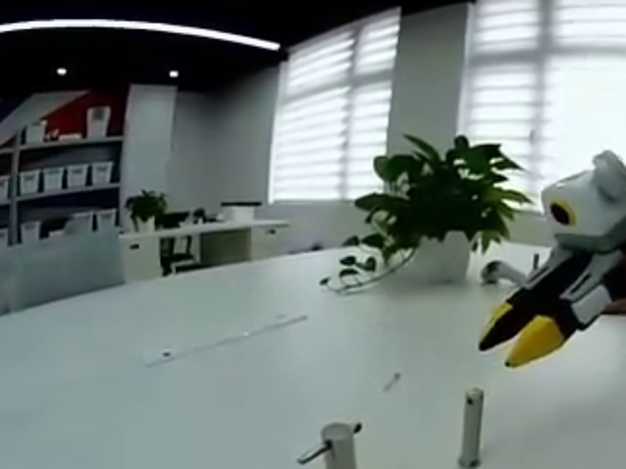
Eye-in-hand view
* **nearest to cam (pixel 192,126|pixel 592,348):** Pixel 592,348.
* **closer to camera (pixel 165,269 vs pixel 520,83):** Pixel 520,83.
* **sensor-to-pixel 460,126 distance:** 2.69 metres.
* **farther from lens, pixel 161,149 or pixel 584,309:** Pixel 161,149.
